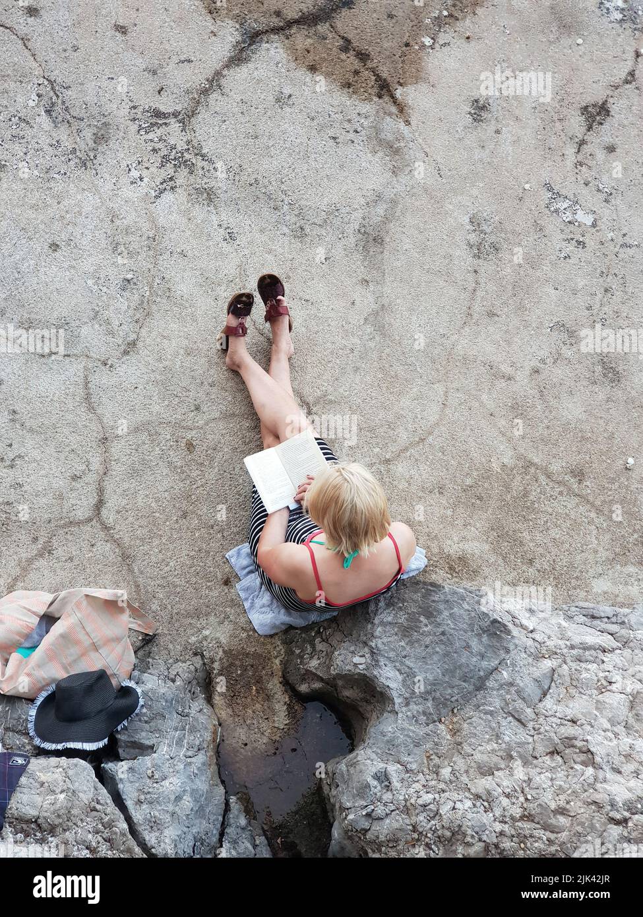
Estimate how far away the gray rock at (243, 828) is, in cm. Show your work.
Edges: (233, 796), (233, 857)
True size ≈ 24.4 cm
Size in the image = 857 - 796 = 61 px
Focal length ≈ 700 px
Depth = focal length × true size / size in the image = 700 × 24.4 / 61 = 280.0 cm
